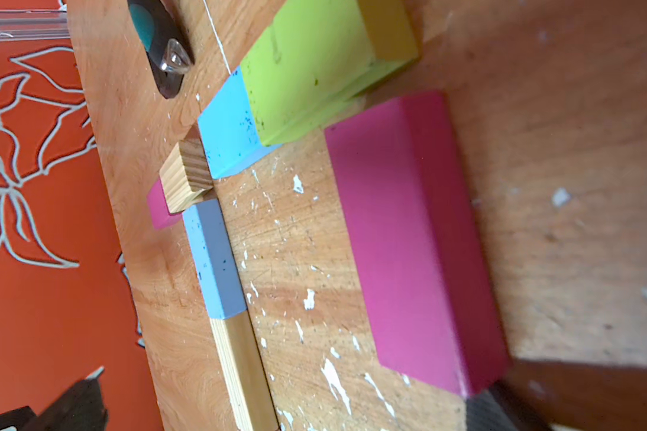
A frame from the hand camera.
Which of the magenta block at <396, 162> and the grey-blue block at <207, 233> sits nearer to my fingertips?
magenta block
how much to move the arm left or right and up or down so it lines up with the green block at <337, 41>
I need it in meters. Digits only. Positive means left and up.
-0.011, 0.072
Teleop check — nudging the hand 0.02 meters forward, would it still be short of the green block at <337, 41>?
yes
